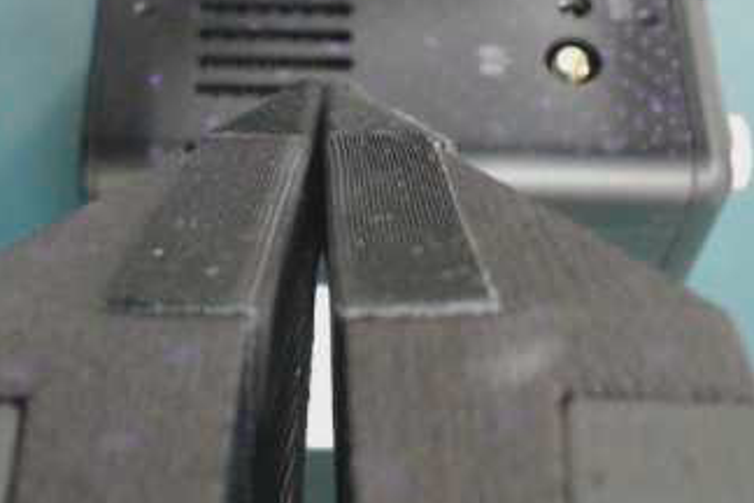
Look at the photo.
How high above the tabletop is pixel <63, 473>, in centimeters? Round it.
34
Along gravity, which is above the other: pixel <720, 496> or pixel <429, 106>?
pixel <720, 496>
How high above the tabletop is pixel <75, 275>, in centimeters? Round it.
33
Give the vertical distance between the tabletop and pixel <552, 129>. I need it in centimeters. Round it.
19
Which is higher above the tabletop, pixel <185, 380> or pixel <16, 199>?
pixel <185, 380>
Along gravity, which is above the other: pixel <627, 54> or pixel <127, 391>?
pixel <127, 391>
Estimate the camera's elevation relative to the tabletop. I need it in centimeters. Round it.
41
